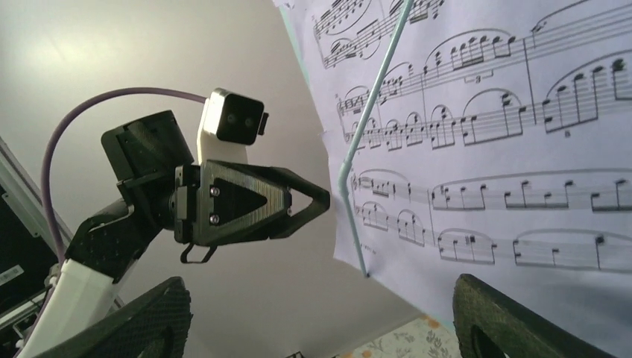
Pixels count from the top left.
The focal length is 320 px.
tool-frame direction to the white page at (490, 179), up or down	Up.
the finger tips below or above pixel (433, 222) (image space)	Below.
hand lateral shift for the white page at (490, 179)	Right: 5.9 cm.
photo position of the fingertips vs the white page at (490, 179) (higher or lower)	Lower.
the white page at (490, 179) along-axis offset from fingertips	3.3 cm.
